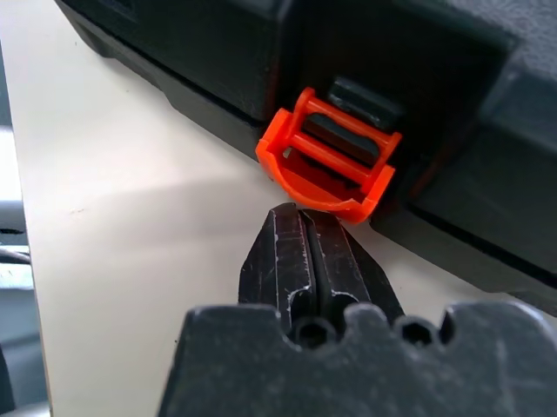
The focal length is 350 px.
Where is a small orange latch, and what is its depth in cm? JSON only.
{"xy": [332, 159], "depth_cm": 7.4}
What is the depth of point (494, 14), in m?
0.054
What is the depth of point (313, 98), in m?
0.073
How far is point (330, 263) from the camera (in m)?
0.068
